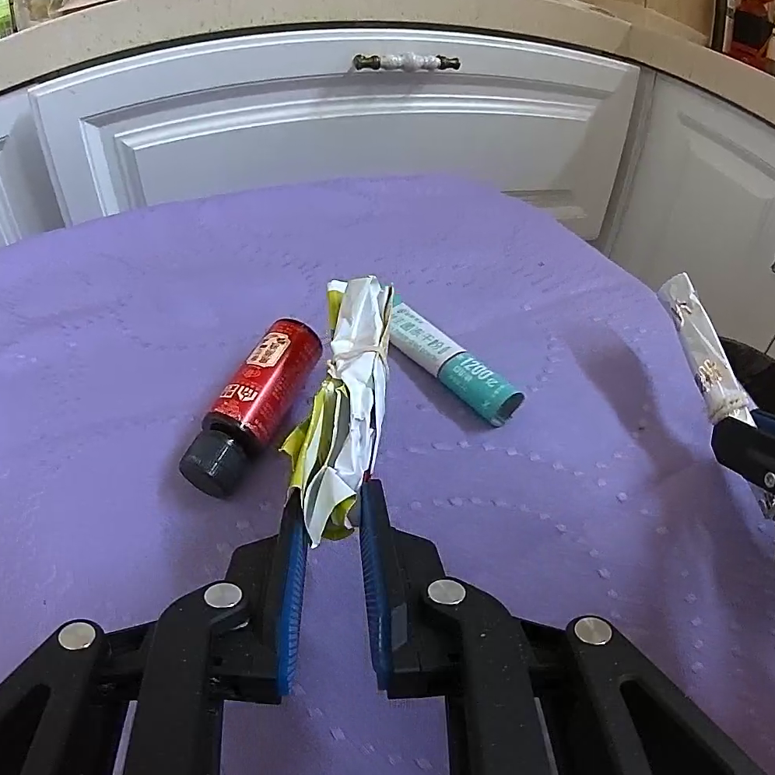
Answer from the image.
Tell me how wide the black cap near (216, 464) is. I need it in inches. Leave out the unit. 0.8
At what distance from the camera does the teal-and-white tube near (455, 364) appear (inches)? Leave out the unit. 7.1
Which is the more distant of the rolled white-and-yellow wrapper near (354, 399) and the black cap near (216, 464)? black cap
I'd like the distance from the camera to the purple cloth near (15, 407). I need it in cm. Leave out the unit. 18.3
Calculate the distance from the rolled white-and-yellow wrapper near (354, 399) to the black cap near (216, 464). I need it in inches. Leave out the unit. 2.1
